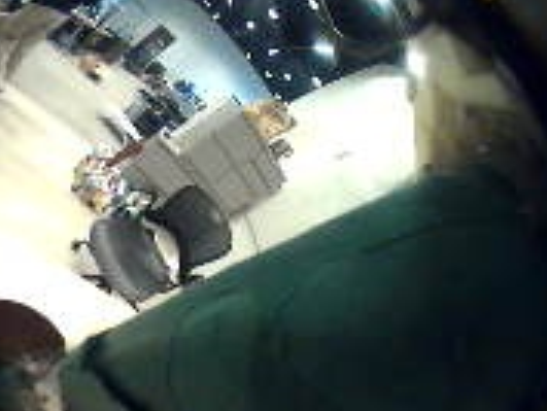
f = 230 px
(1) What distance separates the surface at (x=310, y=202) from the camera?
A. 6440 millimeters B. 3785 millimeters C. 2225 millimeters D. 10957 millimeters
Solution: C.
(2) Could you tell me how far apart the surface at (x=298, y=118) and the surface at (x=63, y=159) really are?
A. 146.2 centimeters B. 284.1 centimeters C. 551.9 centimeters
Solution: B.
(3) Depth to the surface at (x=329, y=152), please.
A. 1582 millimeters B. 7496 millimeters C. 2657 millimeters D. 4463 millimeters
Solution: C.
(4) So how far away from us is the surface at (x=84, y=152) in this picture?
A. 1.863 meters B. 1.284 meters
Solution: A.
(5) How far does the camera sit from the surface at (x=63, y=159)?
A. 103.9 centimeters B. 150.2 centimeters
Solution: B.
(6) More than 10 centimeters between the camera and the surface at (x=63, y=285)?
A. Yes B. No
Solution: A.
